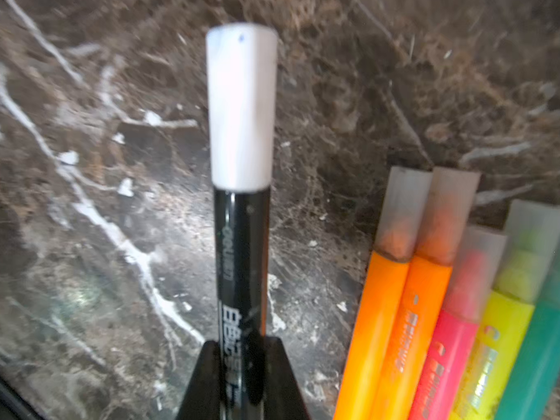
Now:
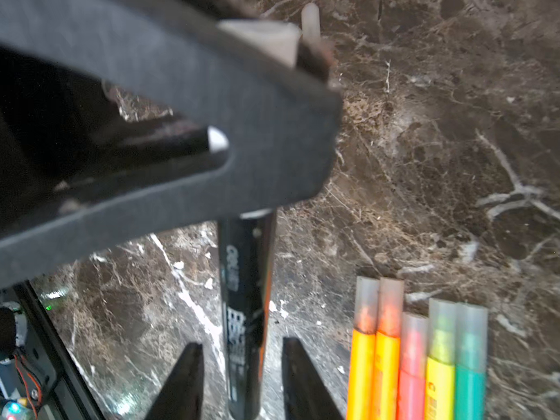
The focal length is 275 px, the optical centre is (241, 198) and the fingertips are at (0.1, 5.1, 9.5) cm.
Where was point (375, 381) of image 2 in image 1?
[400, 326]
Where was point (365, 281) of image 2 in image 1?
[405, 174]
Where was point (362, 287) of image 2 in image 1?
[398, 186]
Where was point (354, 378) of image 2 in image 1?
[366, 323]
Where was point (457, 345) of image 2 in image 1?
[548, 273]
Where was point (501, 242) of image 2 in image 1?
out of view
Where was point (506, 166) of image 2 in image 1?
out of view
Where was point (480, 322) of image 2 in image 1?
out of view
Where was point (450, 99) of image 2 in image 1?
out of view
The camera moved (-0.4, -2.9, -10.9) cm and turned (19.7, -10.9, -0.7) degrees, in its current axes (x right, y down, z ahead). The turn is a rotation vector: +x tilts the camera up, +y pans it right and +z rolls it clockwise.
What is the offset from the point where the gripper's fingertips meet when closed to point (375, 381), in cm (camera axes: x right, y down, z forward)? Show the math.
Same point in image 1: (400, 326)
Lens distortion: small
Corrected for the turn = (400, 326) rotated by (-19.7, 10.9, 0.7) degrees = (545, 516)
Shift in x = 545 − 375 = 170 px
Pixels from centre = 545 − 241 = 304 px
Depth = (focal length × move right − pixels from centre × move ahead) / shift = (275 × (-0.4) − 304 × (-10.9)) / 170 = (-110 − (-3313.6)) / 170 = 3203.6 / 170 = 18.8 cm
Right of the camera ≈ 9.2 cm
Down from the camera ≈ 11.7 cm
From the fingertips = (right, down, depth) − fingertips = (9.2, 11.7, 18.8) − (0.1, 5.1, 9.5) = (9.1, 6.6, 9.3) cm
Would closing now pinch that exact spot? no
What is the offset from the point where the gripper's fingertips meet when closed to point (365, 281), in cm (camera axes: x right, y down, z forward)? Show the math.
Same point in image 1: (405, 174)
Lens distortion: small
Corrected for the turn = (405, 174) rotated by (-19.7, 10.9, 0.7) degrees = (494, 277)
Shift in x = 494 − 365 = 129 px
Pixels from centre = 494 − 241 = 253 px
Depth = (focal length × move right − pixels from centre × move ahead) / shift = (275 × (-0.4) − 253 × (-10.9)) / 129 = (-110 − (-2757.7)) / 129 = 2647.7 / 129 = 20.5 cm
Right of the camera ≈ 9.2 cm
Down from the camera ≈ 5.7 cm
From the fingertips = (right, down, depth) − fingertips = (9.2, 5.7, 20.5) − (0.1, 5.1, 9.5) = (9.1, 0.6, 11.0) cm
Would closing now pinch that exact spot? no
